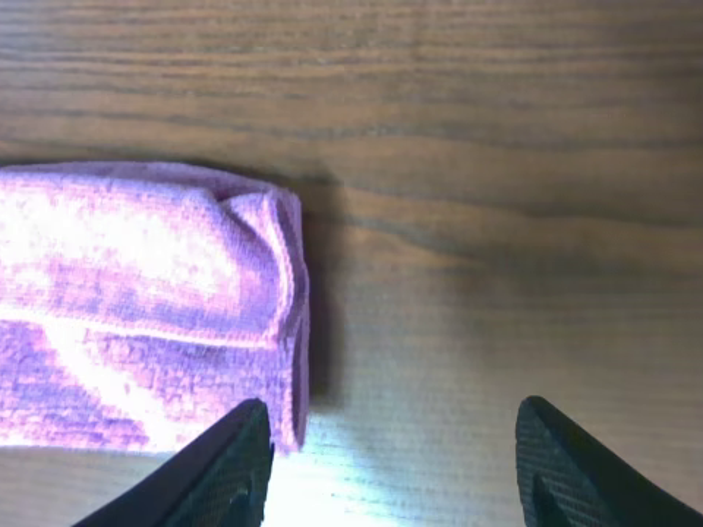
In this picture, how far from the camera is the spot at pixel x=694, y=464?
0.151 meters
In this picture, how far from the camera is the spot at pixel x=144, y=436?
0.176 meters
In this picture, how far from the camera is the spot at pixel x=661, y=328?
0.158 meters
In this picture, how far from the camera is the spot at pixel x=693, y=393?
0.153 meters
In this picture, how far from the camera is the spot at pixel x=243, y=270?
0.163 meters
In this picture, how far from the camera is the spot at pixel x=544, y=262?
0.169 meters
